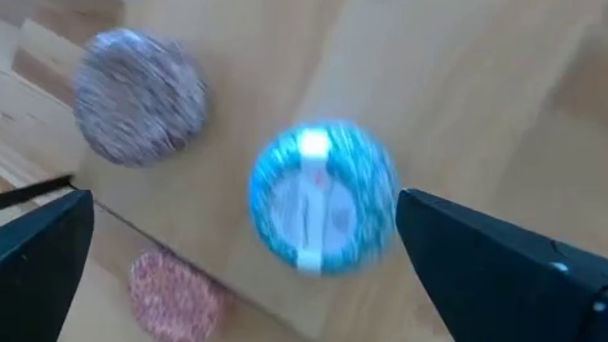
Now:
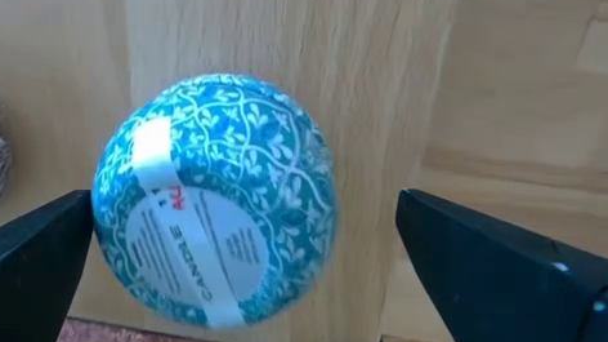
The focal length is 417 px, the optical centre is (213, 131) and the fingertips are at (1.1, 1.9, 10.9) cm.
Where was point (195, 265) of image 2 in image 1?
[307, 221]
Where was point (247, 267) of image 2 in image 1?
[338, 234]
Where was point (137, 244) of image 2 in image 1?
[279, 197]
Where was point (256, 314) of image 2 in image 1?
[329, 267]
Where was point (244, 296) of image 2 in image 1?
[327, 251]
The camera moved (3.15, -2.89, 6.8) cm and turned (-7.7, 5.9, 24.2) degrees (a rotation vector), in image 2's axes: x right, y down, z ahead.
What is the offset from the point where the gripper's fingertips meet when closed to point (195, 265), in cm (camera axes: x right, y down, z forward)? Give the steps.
In image 1: (307, 221)
Lens distortion: small
Without the rotation = (307, 221) rotated by (7.7, -5.9, -24.2) degrees = (279, 128)
Parallax in y = 128 - 265 = -137 px
Pixels from centre = 128 - 131 = -3 px
Depth = (focal length * move down - pixels from centre * move ahead) / parallax = (417 * (-2.89) - (-3) * 6.8) / (-137) = (-1205.13 - (-20.4)) / (-137) = -1184.73 / (-137) = 8.6 cm
Right of the camera = (x - centre x) * depth / focal length = (195 - 213) * 8.6 / 417 = -0.4 cm
Down from the camera = (y - centre y) * depth / focal length = (265 - 131) * 8.6 / 417 = 2.8 cm
Offset = (right, down, depth) - fingertips = (-0.4, 2.8, 8.6) - (1.1, 1.9, 10.9) = (-1.5, 0.9, -2.3) cm
Would the fingertips close on that exact spot? yes
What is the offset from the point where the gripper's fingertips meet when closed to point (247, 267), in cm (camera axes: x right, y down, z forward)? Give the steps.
In image 1: (338, 234)
Lens distortion: small
Without the rotation = (338, 234) rotated by (7.7, -5.9, -24.2) degrees = (310, 127)
Parallax in y = 127 - 267 = -140 px
Pixels from centre = 127 - 131 = -4 px
Depth = (focal length * move down - pixels from centre * move ahead) / parallax = (417 * (-2.89) - (-4) * 6.8) / (-140) = (-1205.13 - (-27.2)) / (-140) = -1177.93 / (-140) = 8.4 cm
Right of the camera = (x - centre x) * depth / focal length = (247 - 213) * 8.4 / 417 = 0.7 cm
Down from the camera = (y - centre y) * depth / focal length = (267 - 131) * 8.4 / 417 = 2.7 cm
Offset = (right, down, depth) - fingertips = (0.7, 2.7, 8.4) - (1.1, 1.9, 10.9) = (-0.4, 0.8, -2.5) cm
Would the fingertips close on that exact spot? maybe
